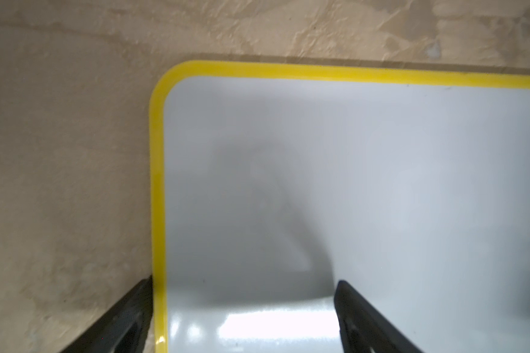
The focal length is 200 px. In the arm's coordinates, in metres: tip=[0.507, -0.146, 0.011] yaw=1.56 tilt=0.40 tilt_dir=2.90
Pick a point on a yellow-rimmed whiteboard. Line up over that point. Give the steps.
Yellow-rimmed whiteboard: at (371, 177)
Spot straight below the gripper: (246, 291)
Offset right in the image ≈ 0.052 m
Offset up in the image ≈ 0.051 m
Image right, in the arm's axes = (cos(yaw), sin(yaw)) = (cos(1.56), sin(1.56)) = (0.011, 1.000)
Image up, in the arm's axes = (-sin(yaw), cos(yaw)) = (-1.000, 0.011)
Move = offset right * image right + offset up * image up = 0.052 * (0.011, 1.000) + 0.051 * (-1.000, 0.011) = (-0.050, 0.053) m
New position = tip + move = (0.507, -0.146) + (-0.050, 0.053) = (0.457, -0.093) m
Distance to move = sqrt((-0.050)^2 + 0.053^2) = 0.073 m
Lined up before moving (within 0.02 m)? 0.073 >= 0.02, so no
